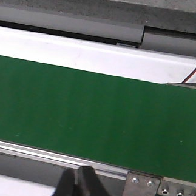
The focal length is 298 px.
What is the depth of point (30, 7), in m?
0.57
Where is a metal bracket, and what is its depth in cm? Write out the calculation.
Location: (141, 190)
Opposite edges: (124, 187), (155, 195)
Size in pixels = sqrt((155 - 124)**2 + (195 - 187)**2) = 32 px
Actual size ~ 3.3 cm
Distance = focal length * actual size / size in pixels = 298 * 3.3 / 32 = 30.7 cm
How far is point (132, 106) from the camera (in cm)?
37.4
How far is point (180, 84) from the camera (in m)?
0.41
